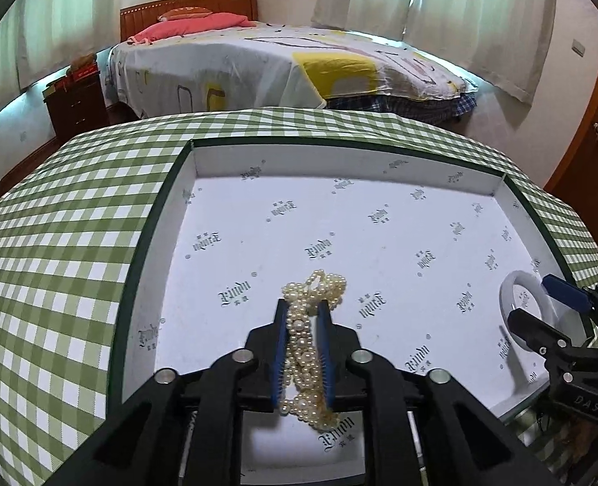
> What's the depth of the wide shallow tray at (168,211) in this frame?
1: 8.6 cm
2: 14.1 cm
2
> depth of the point at (327,309)
1: 40.8 cm
2: 20.8 cm
3: 80.0 cm
4: 10.6 cm
4
> Of the point at (343,255) and the point at (305,203), which is a longer way from the camera?
1: the point at (343,255)
2: the point at (305,203)
2
> What is the distance between the camera and the point at (511,233)?
1: 12.6 cm
2: 19.7 cm
2
> What is the direct line distance between the wide shallow tray at (168,211) and the point at (511,233)?
1: 31.2 cm
2: 19.5 cm
3: 80.0 cm
4: 50.0 cm
1
> Is it the point at (419,333) or the point at (124,99) that's closer to the camera?
1: the point at (419,333)
2: the point at (124,99)
1
